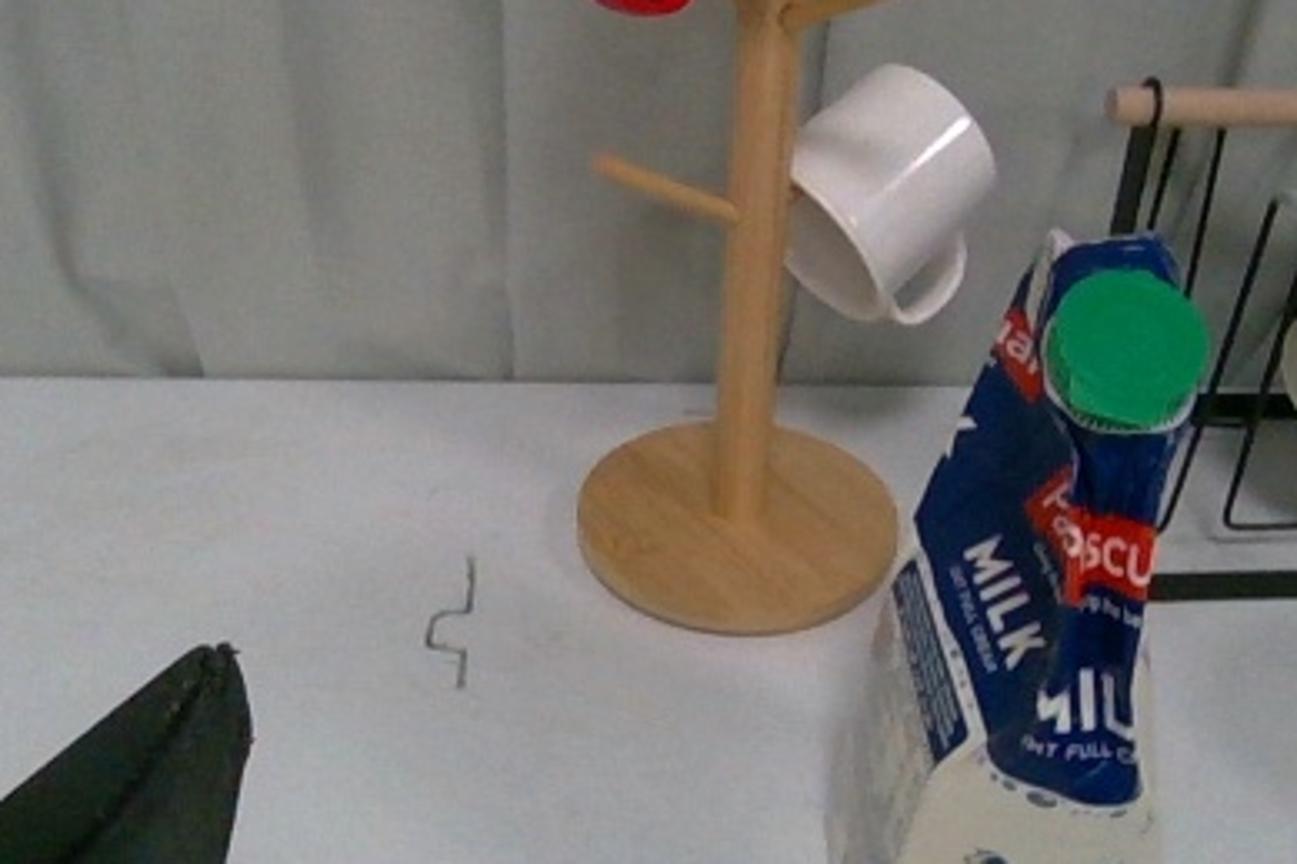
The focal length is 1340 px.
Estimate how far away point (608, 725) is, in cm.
44.2
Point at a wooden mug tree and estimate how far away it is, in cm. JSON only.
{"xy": [728, 525], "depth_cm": 51.5}
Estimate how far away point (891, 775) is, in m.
0.333
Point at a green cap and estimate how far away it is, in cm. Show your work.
Pixel: (1128, 335)
Opposite edges: (1045, 350), (1205, 350)
Size in the image = 1205 - 1045 = 160 px
Actual size ≈ 3.0 cm
Distance from the camera = focal length · actual size / size in the image = 1340 · 3.0 / 160 = 25.1 cm
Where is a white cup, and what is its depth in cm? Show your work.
Pixel: (891, 168)
Opposite edges: (844, 314), (924, 74)
Size in the image = √((924 - 844)² + (314 - 74)²) = 253 px
Actual size ≈ 9.2 cm
Distance from the camera = focal length · actual size / size in the image = 1340 · 9.2 / 253 = 48.7 cm
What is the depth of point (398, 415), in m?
0.604
